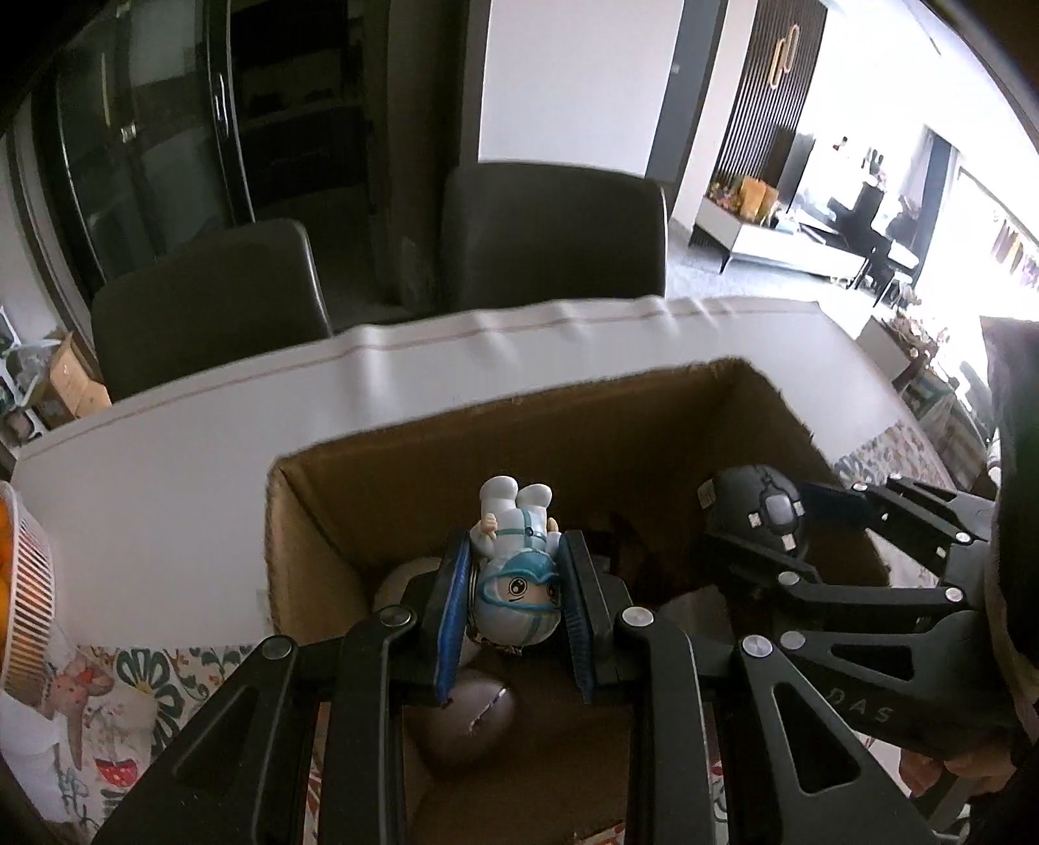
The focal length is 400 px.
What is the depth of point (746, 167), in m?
1.87
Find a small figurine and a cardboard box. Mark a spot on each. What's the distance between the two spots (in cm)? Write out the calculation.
Small figurine: at (513, 608), depth: about 10.2 cm
Cardboard box: at (625, 453), depth: about 21.7 cm
Gap across the image: about 7.3 cm
Depth gap = 21.7 - 10.2 = 11.5 cm
Straight-line distance = sqrt(gap across the image^2 + depth gap^2) = sqrt(7.3^2 + 11.5^2) = 13.6 cm
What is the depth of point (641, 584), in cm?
24.5
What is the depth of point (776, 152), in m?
1.76
